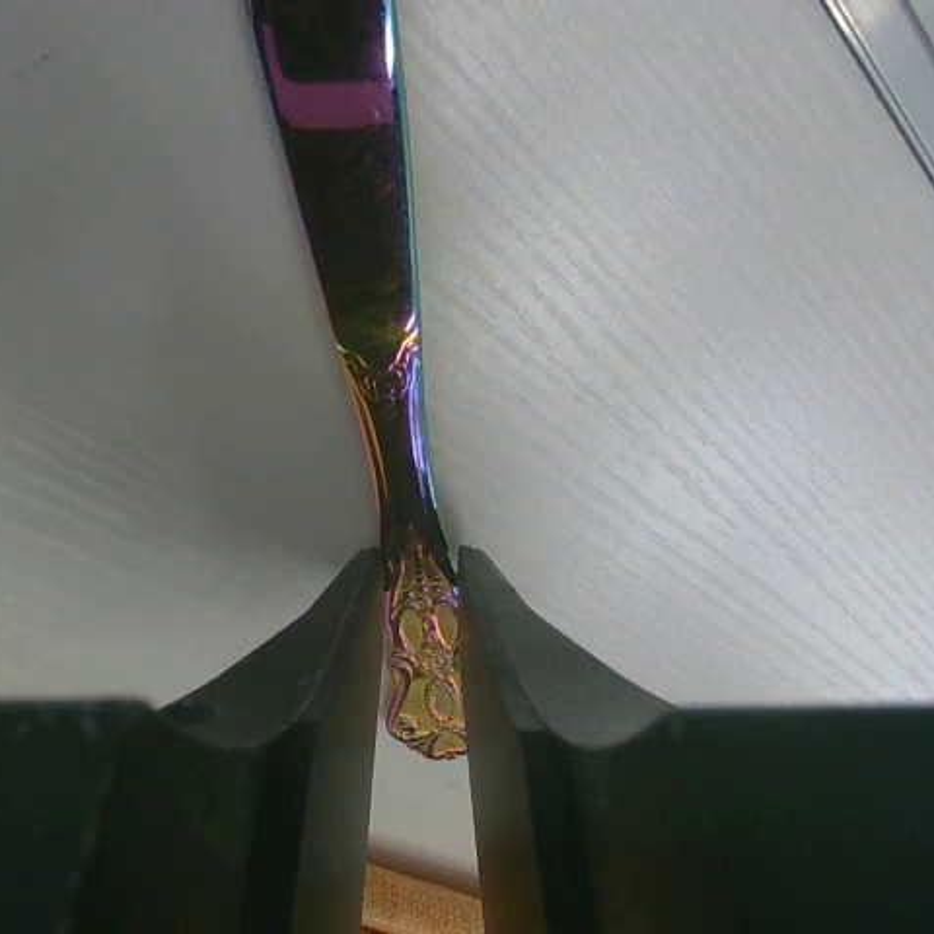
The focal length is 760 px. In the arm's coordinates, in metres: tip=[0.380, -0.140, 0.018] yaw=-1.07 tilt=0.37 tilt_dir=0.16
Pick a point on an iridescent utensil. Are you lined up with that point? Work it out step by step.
Iridescent utensil: pixel (329, 49)
Where the gripper would land: (417, 566)
Gap right in the image ≈ -0.011 m
Gap up in the image ≈ 0.089 m
Image right, in the arm's axes = (cos(yaw), sin(yaw)) = (cos(-1.07), sin(-1.07)) = (0.480, -0.877)
Image up, in the arm's axes = (-sin(yaw), cos(yaw)) = (0.877, 0.480)
Move = gap right · image right + gap up · image up = -0.011 · (0.480, -0.877) + 0.089 · (0.877, 0.480) = (0.073, 0.052) m
New position = tip + move = (0.380, -0.140) + (0.073, 0.052) = (0.453, -0.088) m
Length of the move = √(0.073² + 0.052²) = 0.090 m
Lined up (within 0.02 m)? 0.090 ≥ 0.02, so no
